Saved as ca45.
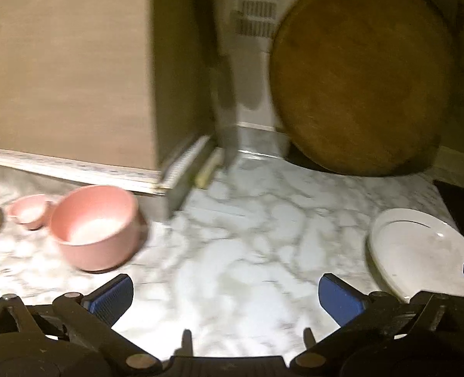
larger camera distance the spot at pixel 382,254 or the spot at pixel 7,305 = the spot at pixel 382,254
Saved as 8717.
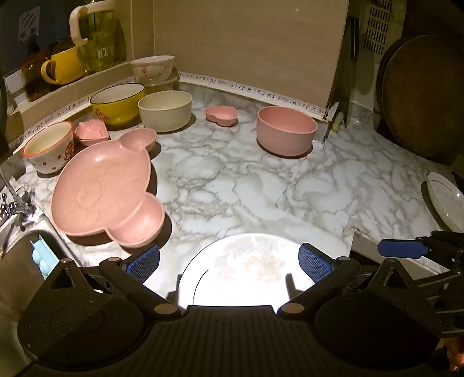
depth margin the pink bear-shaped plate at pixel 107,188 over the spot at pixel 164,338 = 25 centimetres
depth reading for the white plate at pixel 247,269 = 22 centimetres
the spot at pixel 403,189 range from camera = 35 centimetres
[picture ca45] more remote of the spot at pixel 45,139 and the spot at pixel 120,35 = the spot at pixel 45,139
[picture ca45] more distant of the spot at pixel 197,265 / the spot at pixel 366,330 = the spot at pixel 197,265
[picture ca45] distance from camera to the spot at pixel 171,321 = 27 centimetres
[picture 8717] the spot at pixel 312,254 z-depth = 12 centimetres
